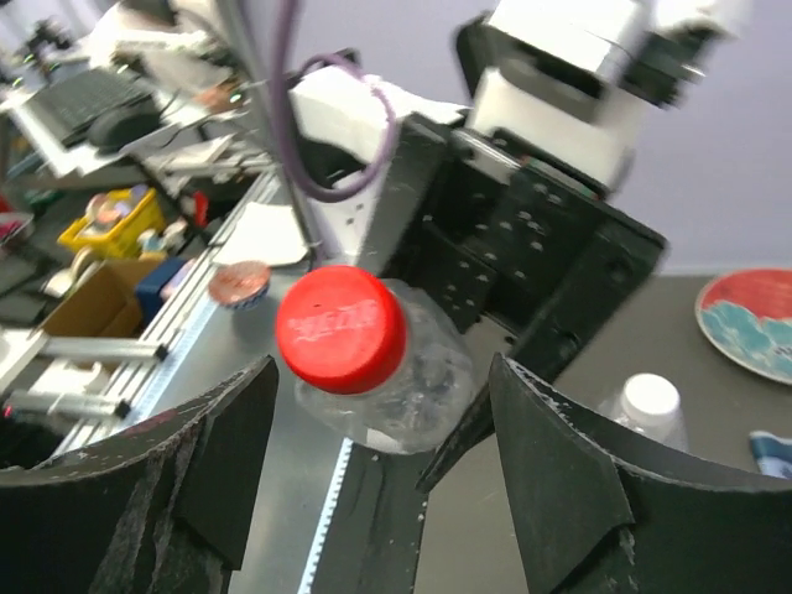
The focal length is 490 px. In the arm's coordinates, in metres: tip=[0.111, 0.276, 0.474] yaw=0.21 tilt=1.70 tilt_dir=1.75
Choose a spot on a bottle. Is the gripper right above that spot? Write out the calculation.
Bottle: pixel (378, 358)
Where the gripper would land: below the picture
Offset right in the picture ≈ 0.005 m
Offset up in the picture ≈ -0.028 m, after correcting for the viewing angle (in raw pixels, the point is above the landing spot)
Picture right, in the arm's axes = (cos(yaw), sin(yaw)) = (cos(0.21), sin(0.21)) = (0.978, 0.208)
Picture up, in the arm's axes = (-sin(yaw), cos(yaw)) = (-0.208, 0.978)
Move = offset right × picture right + offset up × picture up = 0.005 × (0.978, 0.208) + (-0.028) × (-0.208, 0.978) = (0.011, -0.026) m
Target = tip + move = (0.111, 0.276) + (0.011, -0.026) = (0.122, 0.250) m
Length of the move = √(0.011² + (-0.026)²) = 0.028 m
Lined up (within 0.02 m)? 0.028 ≥ 0.02, so no
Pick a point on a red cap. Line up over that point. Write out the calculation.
Red cap: pixel (342, 327)
Where the gripper would land: below the picture
Offset right in the picture ≈ -0.002 m
Offset up in the picture ≈ -0.021 m, after correcting for the viewing angle (in raw pixels, the point is above the landing spot)
Picture right, in the arm's axes = (cos(yaw), sin(yaw)) = (cos(0.21), sin(0.21)) = (0.978, 0.208)
Picture up, in the arm's axes = (-sin(yaw), cos(yaw)) = (-0.208, 0.978)
Move = offset right × picture right + offset up × picture up = -0.002 × (0.978, 0.208) + (-0.021) × (-0.208, 0.978) = (0.002, -0.021) m
Target = tip + move = (0.111, 0.276) + (0.002, -0.021) = (0.113, 0.255) m
Length of the move = √(0.002² + (-0.021)²) = 0.021 m
Lined up to begin with (within 0.02 m)? 0.021 ≥ 0.02, so no
